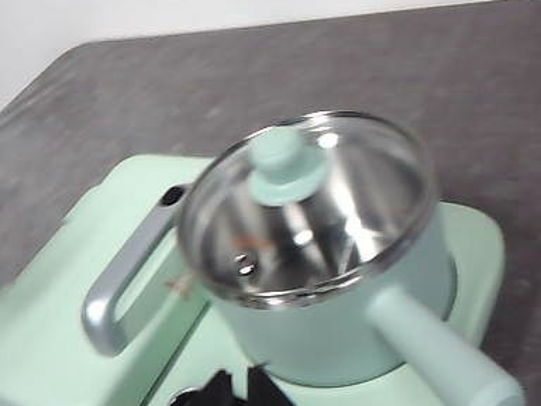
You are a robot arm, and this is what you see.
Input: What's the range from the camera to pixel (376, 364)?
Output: The camera is 36.8 centimetres from pixel (376, 364).
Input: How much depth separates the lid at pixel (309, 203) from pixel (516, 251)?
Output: Pixel (516, 251) sits 12.3 centimetres further back.
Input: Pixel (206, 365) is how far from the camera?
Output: The camera is 42.5 centimetres from pixel (206, 365).
